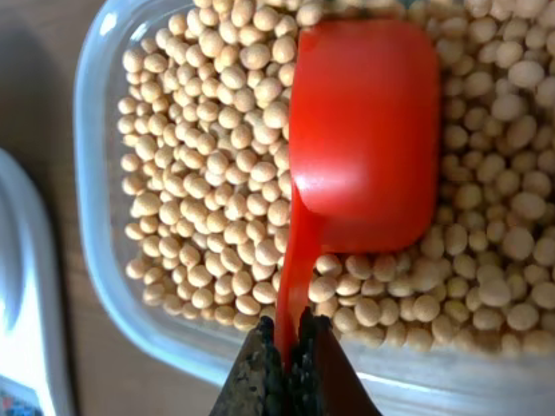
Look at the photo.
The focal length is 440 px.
Which one is deeper in the image, the spot at <474, 74> or the spot at <142, 27>? Answer: the spot at <142, 27>
What is the distance between the camera and the spot at <466, 258>, in centimeters? Answer: roughly 11.2 cm
I want to know how far the spot at <44, 30> is from the spot at <466, 258>. (Unit: centimeters) Answer: roughly 28.1 cm
Of the two, the spot at <375, 64> and the spot at <202, 20>, which one is farther back? Answer: the spot at <202, 20>
What distance separates the spot at <202, 20> from the spot at <474, 74>, in centimeters? Answer: roughly 7.6 cm
how far away is the spot at <142, 27> from the spot at <375, 64>
(Unit: centimeters) Answer: roughly 7.4 cm
What's the z-distance of the spot at <435, 273> from the camera, in centimeters? Answer: roughly 11.3 cm
what depth is the spot at <44, 30> at
(Unit: centimeters) Answer: roughly 27.0 cm
